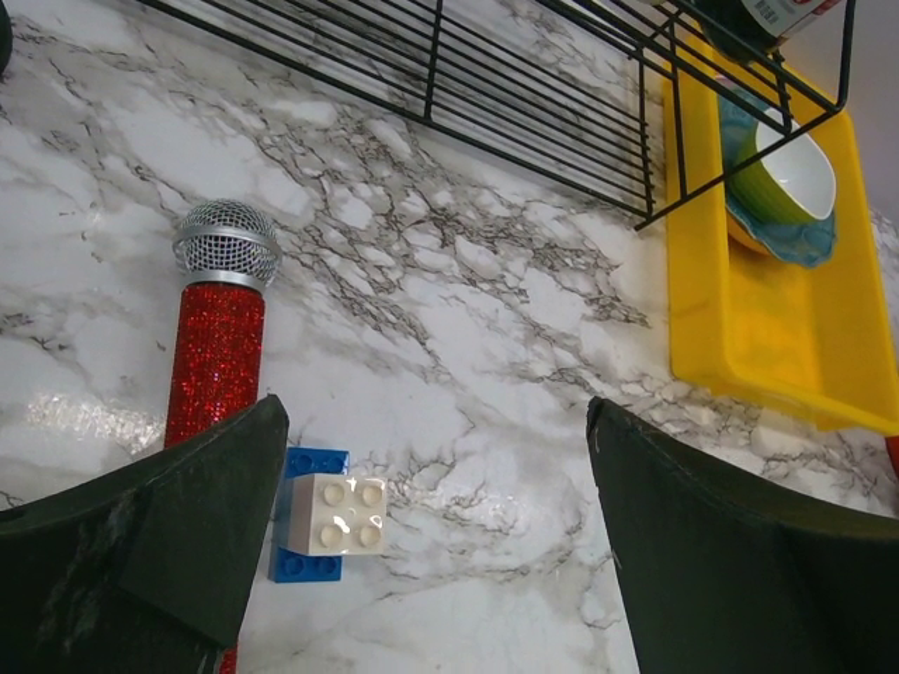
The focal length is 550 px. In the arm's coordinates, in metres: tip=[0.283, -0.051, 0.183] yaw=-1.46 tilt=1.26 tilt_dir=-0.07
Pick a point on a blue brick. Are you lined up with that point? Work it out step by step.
Blue brick: at (297, 565)
Going straight down, the gripper lands at: (295, 468)
Offset right in the picture ≈ 0.006 m
Offset up in the picture ≈ -0.045 m
Picture right, in the arm's axes = (cos(yaw), sin(yaw)) = (cos(-1.46), sin(-1.46)) = (0.111, -0.994)
Picture up, in the arm's axes = (-sin(yaw), cos(yaw)) = (0.994, 0.111)
Move = offset right × picture right + offset up × picture up = 0.006 × (0.111, -0.994) + (-0.045) × (0.994, 0.111) = (-0.044, -0.011) m
Goal = tip + move = (0.283, -0.051) + (-0.044, -0.011) = (0.239, -0.062) m
Length of the move = √((-0.044)² + (-0.011)²) = 0.045 m
Lined up (within 0.02 m)? 0.045 ≥ 0.02, so no
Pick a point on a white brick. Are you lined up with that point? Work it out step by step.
White brick: at (339, 513)
Going straight down, the gripper lands at: (295, 468)
Offset right in the picture ≈ 0.007 m
Offset up in the picture ≈ -0.023 m
Picture right, in the arm's axes = (cos(yaw), sin(yaw)) = (cos(-1.46), sin(-1.46)) = (0.111, -0.994)
Picture up, in the arm's axes = (-sin(yaw), cos(yaw)) = (0.994, 0.111)
Move = offset right × picture right + offset up × picture up = 0.007 × (0.111, -0.994) + (-0.023) × (0.994, 0.111) = (-0.022, -0.010) m
Goal = tip + move = (0.283, -0.051) + (-0.022, -0.010) = (0.261, -0.061) m
Length of the move = √((-0.022)² + (-0.010)²) = 0.024 m
Lined up (within 0.02 m)? 0.024 ≥ 0.02, so no
